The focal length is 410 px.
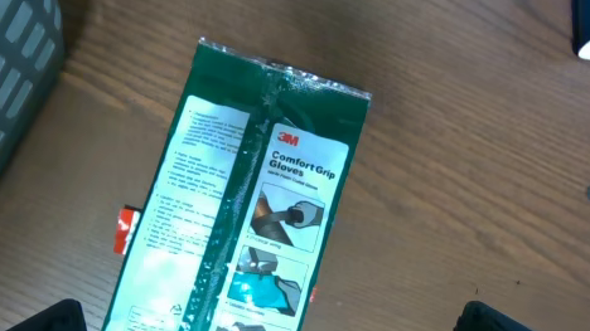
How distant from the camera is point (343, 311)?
320 mm

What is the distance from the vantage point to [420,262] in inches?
13.31

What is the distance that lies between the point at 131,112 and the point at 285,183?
13.3 centimetres

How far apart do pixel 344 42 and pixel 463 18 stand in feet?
0.38

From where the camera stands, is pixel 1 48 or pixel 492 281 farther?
pixel 492 281

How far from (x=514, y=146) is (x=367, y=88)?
141 millimetres

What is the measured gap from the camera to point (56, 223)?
0.958 feet

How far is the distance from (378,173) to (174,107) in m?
0.17

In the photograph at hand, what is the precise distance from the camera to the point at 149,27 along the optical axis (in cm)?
32.9

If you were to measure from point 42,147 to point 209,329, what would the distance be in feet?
0.61

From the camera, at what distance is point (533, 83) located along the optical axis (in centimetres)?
38.5

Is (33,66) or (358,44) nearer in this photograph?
(33,66)

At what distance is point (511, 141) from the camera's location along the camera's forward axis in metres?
0.37

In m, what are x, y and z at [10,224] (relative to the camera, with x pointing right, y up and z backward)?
(-0.210, -0.044, -0.286)

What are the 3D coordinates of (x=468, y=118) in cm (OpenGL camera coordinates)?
(15.0, 4.0, -36.7)

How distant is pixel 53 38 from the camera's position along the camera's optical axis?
0.907 ft

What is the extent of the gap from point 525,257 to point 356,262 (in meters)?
0.15

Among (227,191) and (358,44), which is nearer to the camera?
(227,191)

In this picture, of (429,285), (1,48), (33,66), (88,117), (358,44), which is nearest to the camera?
(1,48)

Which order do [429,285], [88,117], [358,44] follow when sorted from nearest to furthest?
[88,117] → [429,285] → [358,44]

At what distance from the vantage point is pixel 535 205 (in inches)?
14.37

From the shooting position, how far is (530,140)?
1.228ft

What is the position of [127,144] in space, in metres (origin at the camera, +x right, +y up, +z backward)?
(-0.130, 0.017, -0.310)
